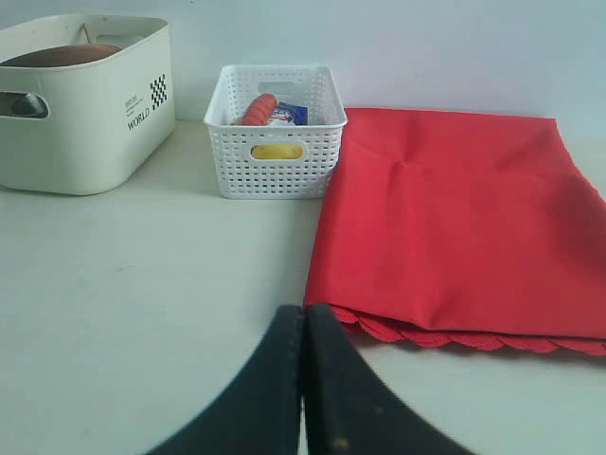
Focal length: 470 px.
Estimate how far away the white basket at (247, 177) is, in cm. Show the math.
Real size ≈ 13.1 cm
Edges: (209, 132), (341, 132)
Size in the image = 341 - 209 = 132 px
Distance = focal length * real size / size in the image = 470 * 13.1 / 132 = 46.6 cm
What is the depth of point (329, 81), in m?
0.60
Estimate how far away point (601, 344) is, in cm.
33.1
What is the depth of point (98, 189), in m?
0.51
